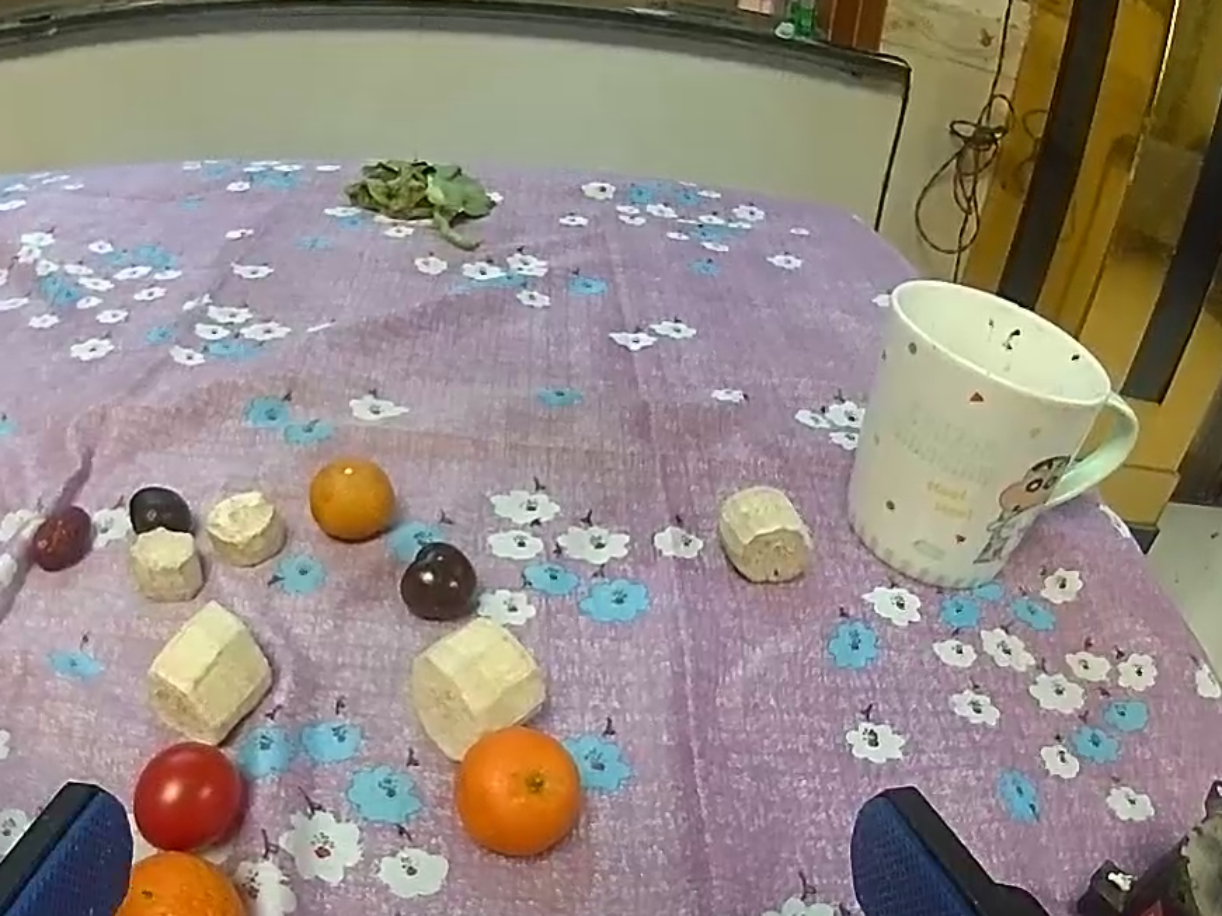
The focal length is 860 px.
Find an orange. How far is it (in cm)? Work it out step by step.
Position in the image: (519, 779)
Edges: (517, 727), (517, 856)
Size in pixels = 856 - 727 = 129 px
Physical size ≈ 3.5 cm
Depth = focal length × physical size / size in pixels = 860 × 3.5 / 129 = 23.3 cm
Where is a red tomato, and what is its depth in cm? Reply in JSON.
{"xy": [184, 791], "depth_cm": 21.4}
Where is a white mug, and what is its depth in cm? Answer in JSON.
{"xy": [987, 399], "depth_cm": 26.7}
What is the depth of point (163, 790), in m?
0.213
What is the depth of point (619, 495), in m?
0.362
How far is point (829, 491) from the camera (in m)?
0.374
